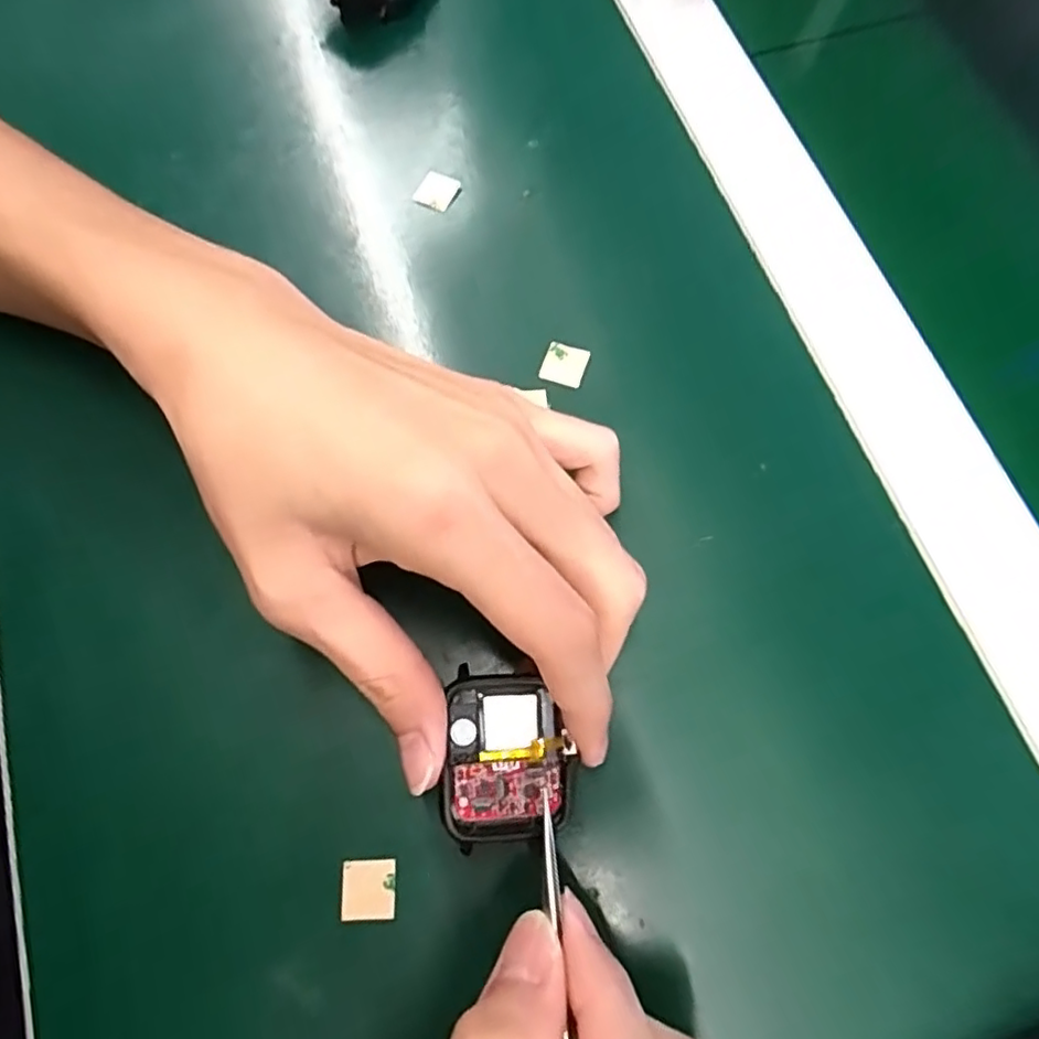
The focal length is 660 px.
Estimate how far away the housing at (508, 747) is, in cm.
18.6
